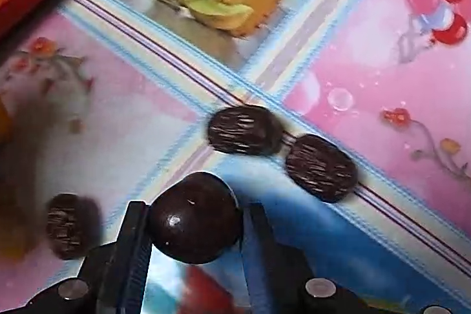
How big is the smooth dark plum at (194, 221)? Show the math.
Real size ≈ 2.8 cm
Edge pixels: (156, 247), (235, 195)
Size in pixels = √((235 - 156)² + (247 - 195)²) = 95 px
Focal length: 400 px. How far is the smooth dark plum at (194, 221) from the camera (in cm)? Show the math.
Depth = focal length · real size / size in pixels = 400 · 2.8 / 95 = 11.8 cm
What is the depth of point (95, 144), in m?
0.171
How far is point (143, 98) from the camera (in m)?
0.175
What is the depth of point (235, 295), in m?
0.132
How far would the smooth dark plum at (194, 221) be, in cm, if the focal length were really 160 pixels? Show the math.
Depth = focal length · real size / size in pixels = 160 · 2.8 / 95 = 4.7 cm
